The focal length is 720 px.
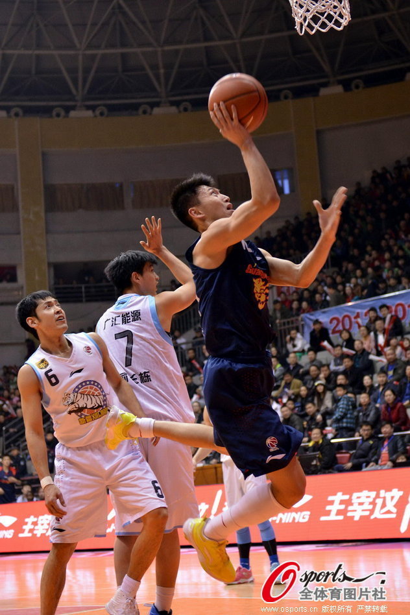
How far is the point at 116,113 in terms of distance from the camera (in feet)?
80.3

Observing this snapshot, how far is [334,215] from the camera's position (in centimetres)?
399

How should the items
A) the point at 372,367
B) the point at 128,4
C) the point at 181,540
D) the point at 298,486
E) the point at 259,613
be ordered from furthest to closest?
1. the point at 128,4
2. the point at 372,367
3. the point at 181,540
4. the point at 259,613
5. the point at 298,486

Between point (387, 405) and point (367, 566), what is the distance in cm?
490

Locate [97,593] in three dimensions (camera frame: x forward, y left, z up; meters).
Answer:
(6.34, 0.95, -2.52)

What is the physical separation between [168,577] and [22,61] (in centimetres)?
2190

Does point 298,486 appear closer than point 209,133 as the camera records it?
Yes

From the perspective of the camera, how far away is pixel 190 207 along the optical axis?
4.18 meters

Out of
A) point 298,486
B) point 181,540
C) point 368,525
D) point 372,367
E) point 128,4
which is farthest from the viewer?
point 128,4

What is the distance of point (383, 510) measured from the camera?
330 inches

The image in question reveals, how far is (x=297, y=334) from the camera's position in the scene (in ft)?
52.5

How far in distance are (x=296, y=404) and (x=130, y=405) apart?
30.6 feet

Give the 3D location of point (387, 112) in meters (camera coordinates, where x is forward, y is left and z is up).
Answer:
(22.48, -5.70, 6.09)

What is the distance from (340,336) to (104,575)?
8.04 meters

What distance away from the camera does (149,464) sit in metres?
4.57

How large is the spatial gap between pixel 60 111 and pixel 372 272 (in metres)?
12.5

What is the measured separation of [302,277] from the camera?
4.07 metres

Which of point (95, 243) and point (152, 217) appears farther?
point (95, 243)

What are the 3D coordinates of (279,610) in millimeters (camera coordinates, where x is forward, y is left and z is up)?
(4770, -496, -2009)

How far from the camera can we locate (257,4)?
21.7 metres

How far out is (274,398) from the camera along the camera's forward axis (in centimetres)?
1409

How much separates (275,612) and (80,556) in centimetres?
640

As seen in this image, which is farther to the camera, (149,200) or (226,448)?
(149,200)
